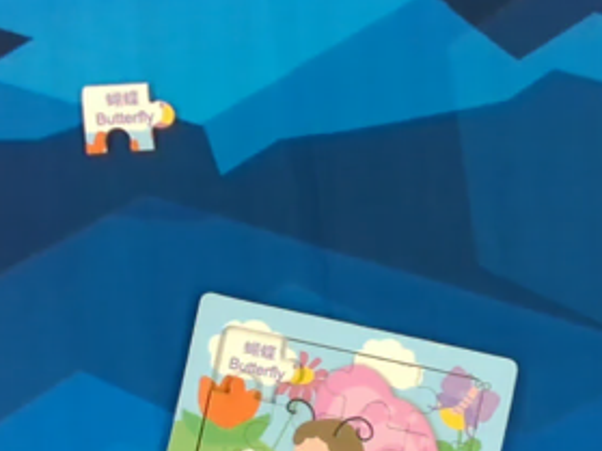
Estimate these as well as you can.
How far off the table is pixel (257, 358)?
It's 0.0cm up.
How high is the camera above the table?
It's 44.1cm up.
